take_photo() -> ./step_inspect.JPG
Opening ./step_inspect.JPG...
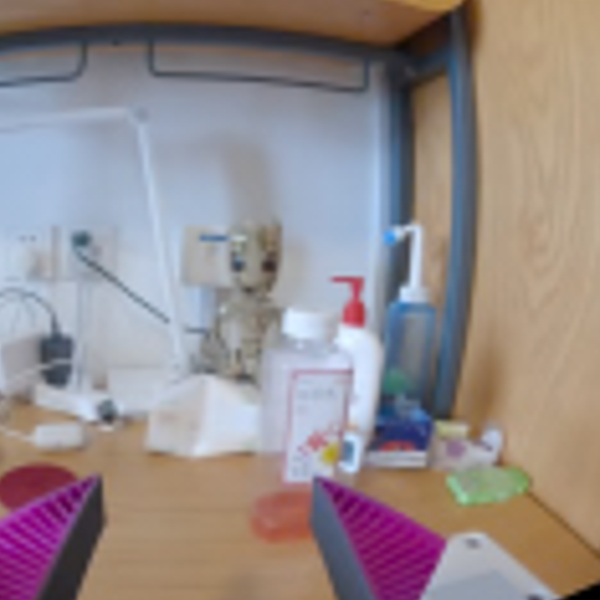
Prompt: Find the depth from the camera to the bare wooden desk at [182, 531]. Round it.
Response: 33 centimetres

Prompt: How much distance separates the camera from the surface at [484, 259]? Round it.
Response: 52 centimetres

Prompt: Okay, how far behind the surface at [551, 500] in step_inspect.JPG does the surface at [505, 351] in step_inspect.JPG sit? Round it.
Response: 11 centimetres

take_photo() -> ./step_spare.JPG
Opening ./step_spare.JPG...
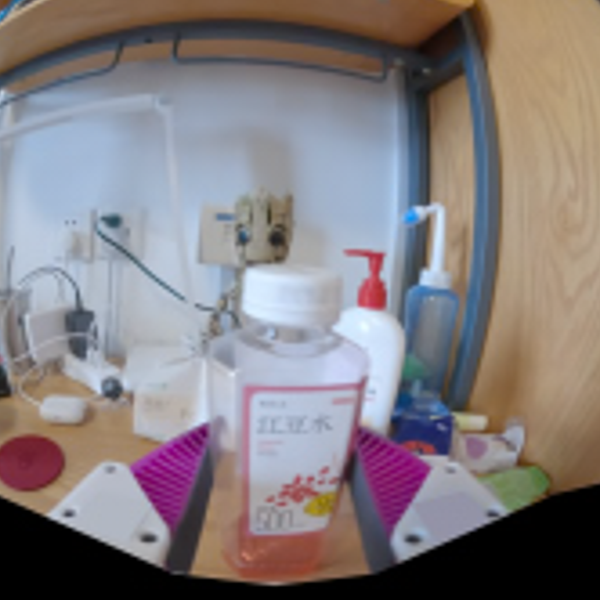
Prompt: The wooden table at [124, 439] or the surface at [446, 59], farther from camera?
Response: the surface at [446, 59]

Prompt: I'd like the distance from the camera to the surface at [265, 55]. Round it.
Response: 38 centimetres

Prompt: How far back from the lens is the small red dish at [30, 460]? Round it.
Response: 18 centimetres

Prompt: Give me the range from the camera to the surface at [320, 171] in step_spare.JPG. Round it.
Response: 46 centimetres

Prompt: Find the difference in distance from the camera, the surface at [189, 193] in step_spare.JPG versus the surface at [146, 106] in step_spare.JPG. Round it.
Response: 10 centimetres

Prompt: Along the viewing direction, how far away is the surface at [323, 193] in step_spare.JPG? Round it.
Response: 47 centimetres

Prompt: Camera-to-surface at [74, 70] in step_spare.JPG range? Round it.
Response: 31 centimetres

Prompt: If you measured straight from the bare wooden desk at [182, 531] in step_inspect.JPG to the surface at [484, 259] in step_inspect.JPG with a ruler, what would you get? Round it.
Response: 44 centimetres

